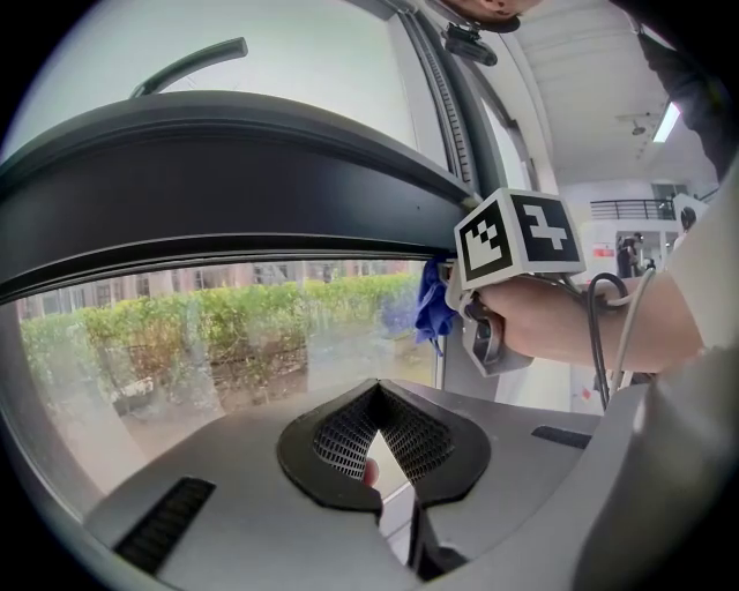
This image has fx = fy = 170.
| estimated depth of point column 434, row 233 | 19.5 cm |
| point column 506, row 316 camera distance | 13.9 cm |
| point column 462, row 237 camera distance | 14.7 cm |
| more distant of point column 501, row 361 / point column 493, row 211 | point column 501, row 361 |
